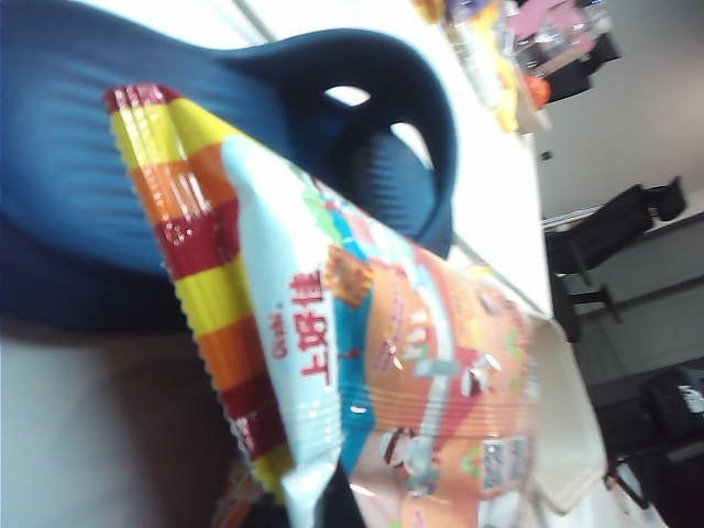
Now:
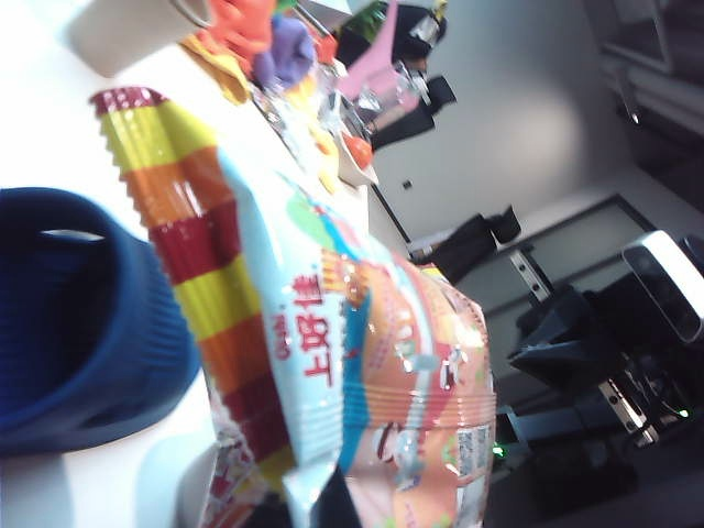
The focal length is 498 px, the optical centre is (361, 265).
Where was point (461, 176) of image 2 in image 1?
[613, 146]
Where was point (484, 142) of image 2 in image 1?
[645, 108]
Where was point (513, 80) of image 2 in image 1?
[686, 38]
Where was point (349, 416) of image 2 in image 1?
moved
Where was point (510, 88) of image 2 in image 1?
[683, 46]
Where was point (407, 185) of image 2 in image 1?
[547, 156]
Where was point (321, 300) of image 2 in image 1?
moved
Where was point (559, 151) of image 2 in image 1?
out of view
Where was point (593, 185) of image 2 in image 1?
out of view
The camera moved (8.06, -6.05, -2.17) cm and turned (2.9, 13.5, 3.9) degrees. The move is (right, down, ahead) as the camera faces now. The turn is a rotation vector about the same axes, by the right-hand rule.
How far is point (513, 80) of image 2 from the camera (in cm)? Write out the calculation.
Match in image 1: (686, 38)
Lens distortion: small
Corrected for the turn = (686, 38) rotated by (-2.9, -13.5, -3.9) degrees = (521, 75)
Shift in x = 521 - 513 = 8 px, too small to triangulate
Estimated depth ≈ 475.0 cm
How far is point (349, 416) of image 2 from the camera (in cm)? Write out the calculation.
Match in image 1: it moved, so can't triangulate
Estimated depth ≈ 9.7 cm
